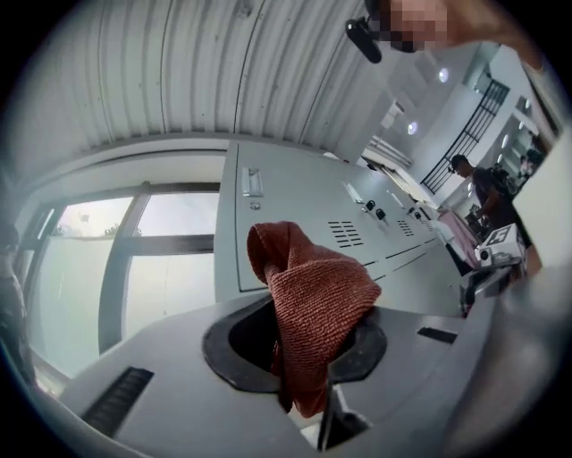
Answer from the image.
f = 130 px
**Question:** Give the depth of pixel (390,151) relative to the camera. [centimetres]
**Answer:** 389.1 centimetres

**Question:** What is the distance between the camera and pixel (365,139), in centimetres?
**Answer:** 123.0 centimetres

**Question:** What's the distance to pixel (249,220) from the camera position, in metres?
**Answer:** 0.214 metres

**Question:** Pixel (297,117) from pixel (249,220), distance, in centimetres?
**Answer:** 146.8 centimetres

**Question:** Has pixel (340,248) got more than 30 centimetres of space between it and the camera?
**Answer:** no

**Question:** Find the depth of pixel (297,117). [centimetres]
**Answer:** 116.0 centimetres

